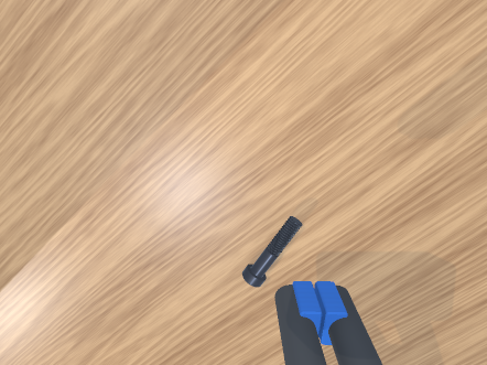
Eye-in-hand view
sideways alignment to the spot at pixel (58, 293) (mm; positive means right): -131
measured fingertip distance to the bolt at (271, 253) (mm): 47
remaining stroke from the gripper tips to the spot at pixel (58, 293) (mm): 52
